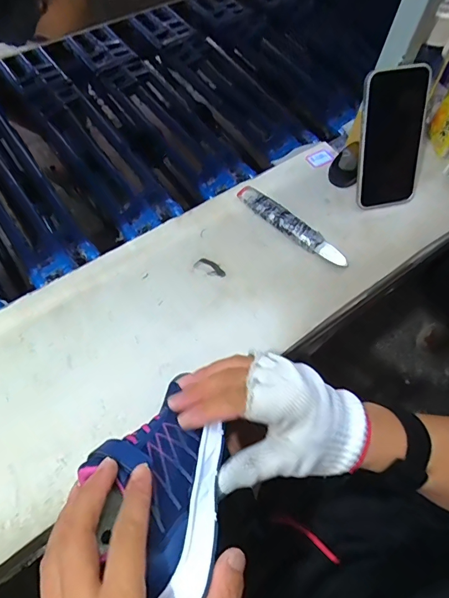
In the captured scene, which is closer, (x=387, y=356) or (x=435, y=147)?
(x=435, y=147)

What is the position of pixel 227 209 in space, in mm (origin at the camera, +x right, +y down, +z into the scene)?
(4, -117, 540)

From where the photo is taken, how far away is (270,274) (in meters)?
0.50

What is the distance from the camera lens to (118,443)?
1.041 feet

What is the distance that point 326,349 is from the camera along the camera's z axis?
123.9 centimetres

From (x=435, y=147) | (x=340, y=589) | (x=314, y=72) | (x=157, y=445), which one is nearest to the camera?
(x=157, y=445)

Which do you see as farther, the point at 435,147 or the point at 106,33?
the point at 106,33

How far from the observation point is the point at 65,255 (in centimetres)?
57.4

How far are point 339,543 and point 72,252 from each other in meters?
0.49

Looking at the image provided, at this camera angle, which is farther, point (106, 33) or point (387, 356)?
point (387, 356)

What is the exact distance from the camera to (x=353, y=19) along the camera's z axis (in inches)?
33.12

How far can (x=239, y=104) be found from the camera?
0.76 metres

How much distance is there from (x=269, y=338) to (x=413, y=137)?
313 millimetres

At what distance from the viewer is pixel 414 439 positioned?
363 millimetres

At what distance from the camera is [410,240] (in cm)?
54.2

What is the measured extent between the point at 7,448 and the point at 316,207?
451mm

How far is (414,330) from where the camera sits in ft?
4.08

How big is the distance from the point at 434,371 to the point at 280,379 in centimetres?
104.7

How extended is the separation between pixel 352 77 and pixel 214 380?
0.67m

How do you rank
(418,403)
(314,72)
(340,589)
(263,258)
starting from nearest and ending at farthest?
(340,589), (263,258), (314,72), (418,403)

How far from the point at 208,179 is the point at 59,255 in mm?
257

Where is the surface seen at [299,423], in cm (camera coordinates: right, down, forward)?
(5.7, 9.5, 31.6)

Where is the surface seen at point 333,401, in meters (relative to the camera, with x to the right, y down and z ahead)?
(0.089, 0.084, 0.337)
